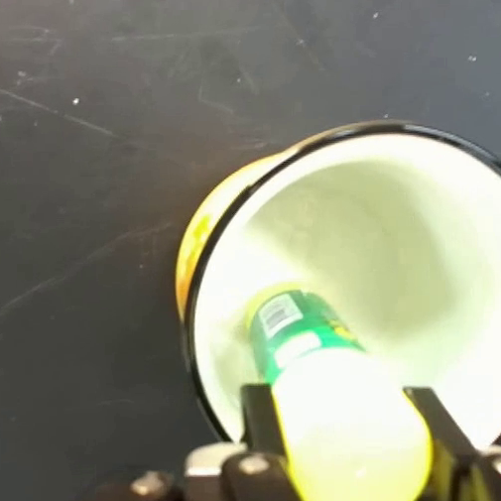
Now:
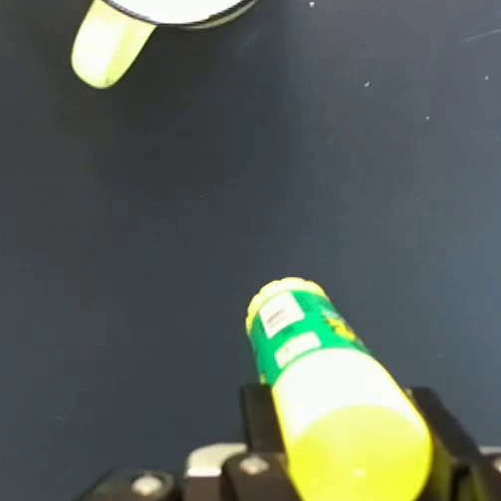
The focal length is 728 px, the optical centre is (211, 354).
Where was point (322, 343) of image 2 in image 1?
moved
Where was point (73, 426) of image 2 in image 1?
out of view
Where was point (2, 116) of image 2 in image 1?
out of view
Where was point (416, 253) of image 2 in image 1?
out of view
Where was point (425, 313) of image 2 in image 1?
out of view
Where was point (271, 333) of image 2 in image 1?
moved
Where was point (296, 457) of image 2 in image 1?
moved
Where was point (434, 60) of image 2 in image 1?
out of view
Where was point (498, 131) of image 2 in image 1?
out of view
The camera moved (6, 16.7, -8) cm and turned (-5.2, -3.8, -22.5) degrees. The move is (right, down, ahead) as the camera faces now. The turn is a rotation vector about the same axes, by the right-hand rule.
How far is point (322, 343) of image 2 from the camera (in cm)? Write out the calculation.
In image 1: it moved, so can't triangulate
Estimated depth ≈ 17.7 cm
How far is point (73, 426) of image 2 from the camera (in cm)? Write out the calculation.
In image 1: out of view, so can't triangulate
Estimated depth ≈ 43.3 cm
